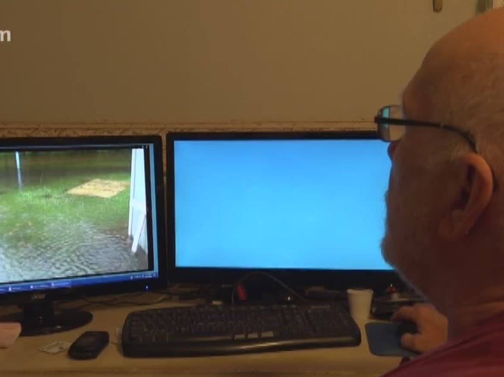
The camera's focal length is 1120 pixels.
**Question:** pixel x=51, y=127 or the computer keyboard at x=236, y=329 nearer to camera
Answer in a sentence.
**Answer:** Of the two, pixel x=51, y=127 and the computer keyboard at x=236, y=329, the one nearest the camera is the computer keyboard at x=236, y=329.

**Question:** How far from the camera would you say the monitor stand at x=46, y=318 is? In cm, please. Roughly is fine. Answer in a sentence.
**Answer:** From the lens, the monitor stand at x=46, y=318 is about 209 centimetres away.

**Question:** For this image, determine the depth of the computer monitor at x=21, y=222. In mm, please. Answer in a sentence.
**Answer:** The z-distance from the camera to the computer monitor at x=21, y=222 is 2071 millimetres.

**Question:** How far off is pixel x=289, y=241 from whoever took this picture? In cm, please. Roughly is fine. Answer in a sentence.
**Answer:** The estimated depth of pixel x=289, y=241 from the camera is 223 centimetres.

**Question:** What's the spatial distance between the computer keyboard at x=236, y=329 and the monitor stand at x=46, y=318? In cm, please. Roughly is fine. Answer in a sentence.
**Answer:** The computer keyboard at x=236, y=329 and the monitor stand at x=46, y=318 sit about 38 centimetres from each other.

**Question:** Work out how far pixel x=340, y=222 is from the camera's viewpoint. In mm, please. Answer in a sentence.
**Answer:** The estimated depth of pixel x=340, y=222 from the camera is 2220 millimetres.

